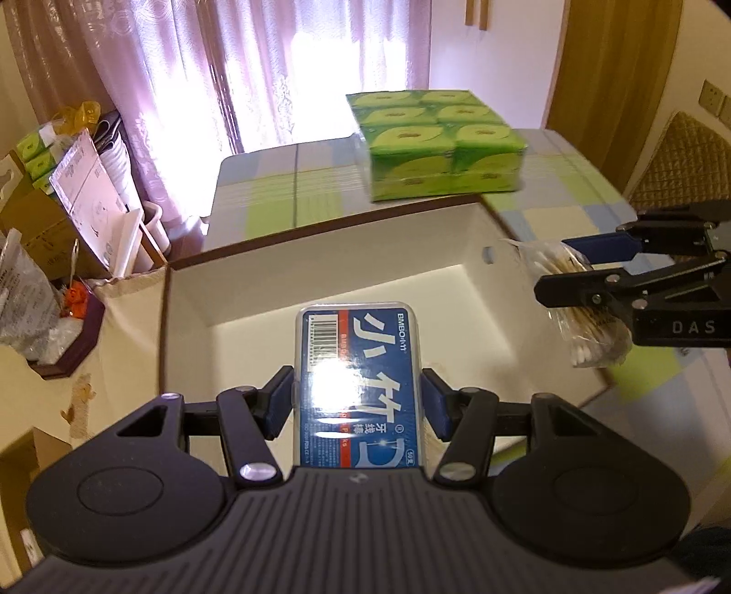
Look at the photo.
Q: How much is the distance from the spot at pixel (292, 500) to the blue floss-pick case seen at (359, 366)? (Unit: centimeters) Tell me briefly.
A: roughly 8.0 cm
Q: Range to the spot at pixel (129, 292)? (Unit: centimeters) Tell me briefly.
A: About 77.8 cm from the camera.
